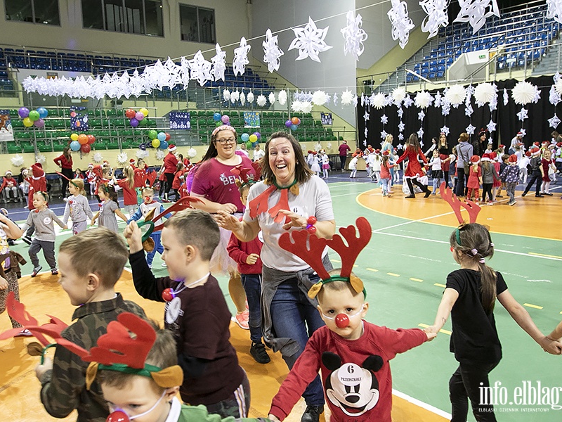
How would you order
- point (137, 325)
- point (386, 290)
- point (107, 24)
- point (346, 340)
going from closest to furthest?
point (137, 325) < point (346, 340) < point (386, 290) < point (107, 24)

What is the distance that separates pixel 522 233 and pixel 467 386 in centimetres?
636

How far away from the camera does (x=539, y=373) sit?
3351mm

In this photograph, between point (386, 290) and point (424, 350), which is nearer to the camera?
point (424, 350)

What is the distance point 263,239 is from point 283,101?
1760cm

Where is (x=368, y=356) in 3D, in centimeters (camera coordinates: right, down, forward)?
(38, 63, 190)

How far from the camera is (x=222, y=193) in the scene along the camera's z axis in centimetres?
406

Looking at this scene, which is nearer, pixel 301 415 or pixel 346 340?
pixel 346 340

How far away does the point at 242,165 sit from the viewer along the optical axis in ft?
13.6

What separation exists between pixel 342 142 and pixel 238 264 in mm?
20882

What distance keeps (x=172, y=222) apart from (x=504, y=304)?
5.96 feet

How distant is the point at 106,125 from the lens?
17994mm

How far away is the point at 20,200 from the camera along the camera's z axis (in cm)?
1529

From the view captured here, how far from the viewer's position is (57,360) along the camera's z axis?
1612 millimetres

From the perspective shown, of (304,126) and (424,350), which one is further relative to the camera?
(304,126)

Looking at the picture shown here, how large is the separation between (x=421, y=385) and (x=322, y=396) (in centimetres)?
94

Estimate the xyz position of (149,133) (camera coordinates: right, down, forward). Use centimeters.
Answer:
(-537, -316, 1777)

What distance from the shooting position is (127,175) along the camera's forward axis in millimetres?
7788

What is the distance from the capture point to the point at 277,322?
264 cm

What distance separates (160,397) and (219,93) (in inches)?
796

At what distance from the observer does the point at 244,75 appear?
25.8 m

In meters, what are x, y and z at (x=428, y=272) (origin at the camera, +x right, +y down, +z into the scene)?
(1.98, 0.83, 5.93)

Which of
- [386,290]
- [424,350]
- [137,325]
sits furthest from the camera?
[386,290]
